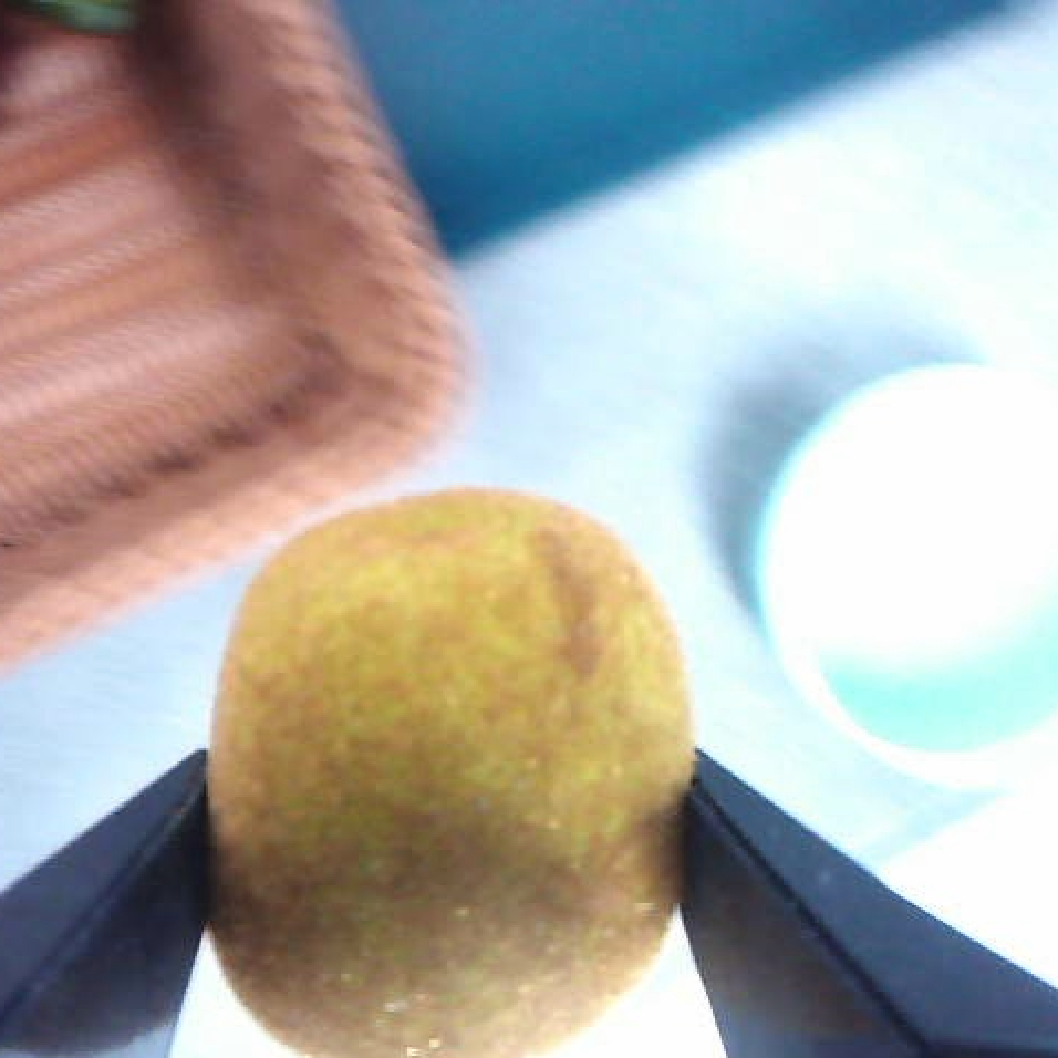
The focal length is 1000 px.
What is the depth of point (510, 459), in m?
0.340
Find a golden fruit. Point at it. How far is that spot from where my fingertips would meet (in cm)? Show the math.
Where the fingertips would meet: pixel (454, 773), depth ≈ 12.3 cm
Golden fruit: pixel (452, 766), depth ≈ 9.5 cm
Ahead = object depth - fingertip depth = 9.5 - 12.3 = -2.8 cm
Right of the fingertips ≈ 0.0 cm
Down from the fingertips ≈ -0.8 cm
Total distance = sqrt(ahead^2 + right^2 + down^2) = sqrt((-2.8)^2 + 0.0^2 + (-0.8)^2) = 2.9 cm
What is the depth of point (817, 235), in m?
0.351
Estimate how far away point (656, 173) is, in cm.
34.5
